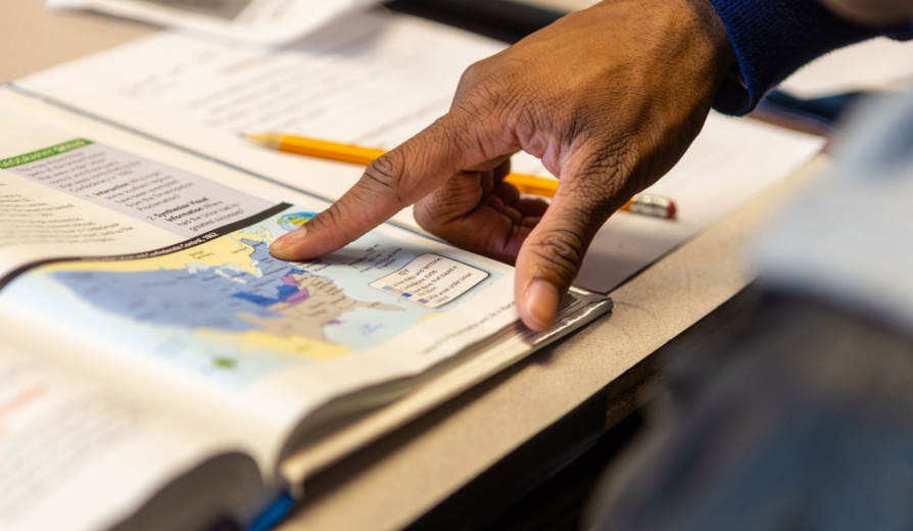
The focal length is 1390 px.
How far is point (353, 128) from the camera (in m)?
0.590
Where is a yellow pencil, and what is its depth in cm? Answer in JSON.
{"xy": [513, 179], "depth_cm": 55.7}
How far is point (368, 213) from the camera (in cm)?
47.0
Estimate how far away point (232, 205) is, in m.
0.489
